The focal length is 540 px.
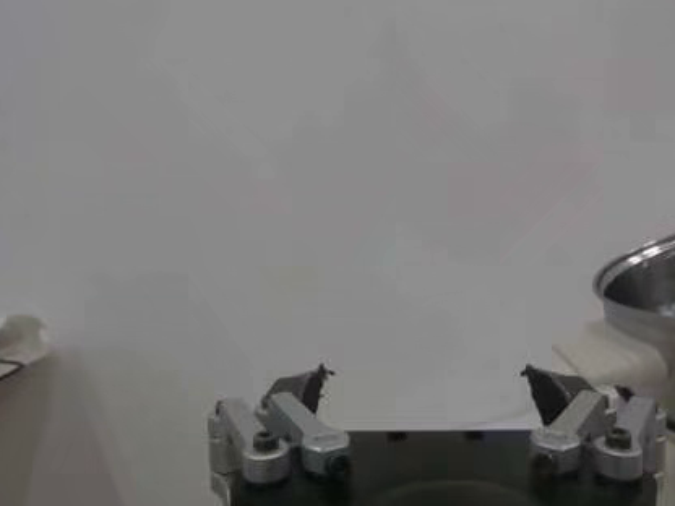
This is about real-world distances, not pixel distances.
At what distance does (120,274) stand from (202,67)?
267 mm

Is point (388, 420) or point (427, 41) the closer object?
point (427, 41)

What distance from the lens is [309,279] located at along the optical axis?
67.0cm

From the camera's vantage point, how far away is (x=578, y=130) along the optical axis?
627 millimetres

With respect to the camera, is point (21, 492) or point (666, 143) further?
point (21, 492)

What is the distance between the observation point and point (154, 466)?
72.0cm

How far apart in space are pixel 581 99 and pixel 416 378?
405 millimetres

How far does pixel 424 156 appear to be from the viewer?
64.1cm

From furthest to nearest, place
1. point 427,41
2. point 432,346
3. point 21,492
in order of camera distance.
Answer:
point 21,492
point 432,346
point 427,41

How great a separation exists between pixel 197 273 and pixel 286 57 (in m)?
0.279

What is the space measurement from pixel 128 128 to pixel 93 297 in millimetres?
209

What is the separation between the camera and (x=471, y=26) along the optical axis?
2.022ft

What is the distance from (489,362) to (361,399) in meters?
0.173

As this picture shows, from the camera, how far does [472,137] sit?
0.634 metres

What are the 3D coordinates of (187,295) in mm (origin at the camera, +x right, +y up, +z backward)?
(-182, -53, -680)

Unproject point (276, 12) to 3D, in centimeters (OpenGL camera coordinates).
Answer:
(-6.8, 27.7, -62.6)

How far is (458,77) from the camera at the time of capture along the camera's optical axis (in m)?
0.625

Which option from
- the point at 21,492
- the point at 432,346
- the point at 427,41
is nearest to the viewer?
the point at 427,41

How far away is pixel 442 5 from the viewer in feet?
2.016

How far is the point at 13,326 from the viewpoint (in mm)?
674

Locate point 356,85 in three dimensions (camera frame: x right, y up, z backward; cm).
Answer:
(2.3, 19.8, -63.3)

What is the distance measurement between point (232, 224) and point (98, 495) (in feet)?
1.321
